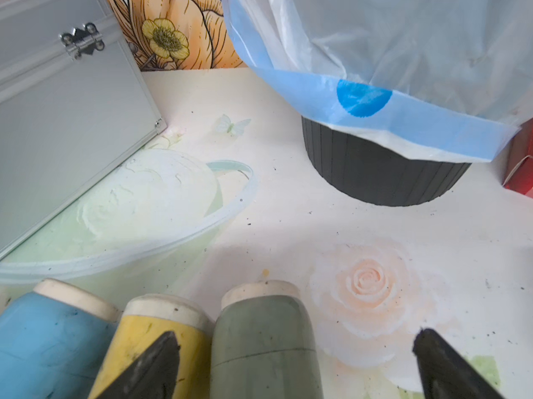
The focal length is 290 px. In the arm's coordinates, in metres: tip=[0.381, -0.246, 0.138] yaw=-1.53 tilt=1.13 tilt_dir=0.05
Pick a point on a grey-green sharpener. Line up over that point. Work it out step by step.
Grey-green sharpener: pixel (264, 359)
Going straight down, the gripper lands at: (305, 371)
Gap right in the picture ≈ -0.019 m
Gap up in the picture ≈ 0.004 m
Picture right, in the arm's axes = (cos(yaw), sin(yaw)) = (cos(-1.53), sin(-1.53)) = (0.041, -0.999)
Picture up, in the arm's axes = (-sin(yaw), cos(yaw)) = (0.999, 0.041)
Move = gap right × picture right + gap up × picture up = -0.019 × (0.041, -0.999) + 0.004 × (0.999, 0.041) = (0.003, 0.019) m
Target = tip + move = (0.381, -0.246) + (0.003, 0.019) = (0.384, -0.227) m
Length of the move = √(0.003² + 0.019²) = 0.019 m
Lined up already (within 0.02 m)? 0.019 < 0.02, so yes
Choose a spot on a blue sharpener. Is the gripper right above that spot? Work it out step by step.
Blue sharpener: pixel (27, 363)
Going straight down, the gripper lands at: (305, 371)
Gap right in the picture ≈ -0.137 m
Gap up in the picture ≈ 0.004 m
Picture right, in the arm's axes = (cos(yaw), sin(yaw)) = (cos(-1.53), sin(-1.53)) = (0.041, -0.999)
Picture up, in the arm's axes = (-sin(yaw), cos(yaw)) = (0.999, 0.041)
Move = gap right × picture right + gap up × picture up = -0.137 × (0.041, -0.999) + 0.004 × (0.999, 0.041) = (-0.002, 0.137) m
Target = tip + move = (0.381, -0.246) + (-0.002, 0.137) = (0.379, -0.109) m
Length of the move = √((-0.002)² + 0.137²) = 0.137 m
Lined up (within 0.02 m)? 0.137 ≥ 0.02, so no
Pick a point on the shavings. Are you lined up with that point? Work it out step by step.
Shavings: pixel (488, 283)
Going straight down, the gripper lands at: (305, 371)
Gap right in the picture ≈ 0.154 m
Gap up in the picture ≈ 0.068 m
Picture right, in the arm's axes = (cos(yaw), sin(yaw)) = (cos(-1.53), sin(-1.53)) = (0.041, -0.999)
Picture up, in the arm's axes = (-sin(yaw), cos(yaw)) = (0.999, 0.041)
Move = gap right × picture right + gap up × picture up = 0.154 × (0.041, -0.999) + 0.068 × (0.999, 0.041) = (0.074, -0.151) m
Target = tip + move = (0.381, -0.246) + (0.074, -0.151) = (0.455, -0.397) m
Length of the move = √(0.074² + (-0.151)²) = 0.168 m
Lined up (within 0.02 m)? 0.168 ≥ 0.02, so no
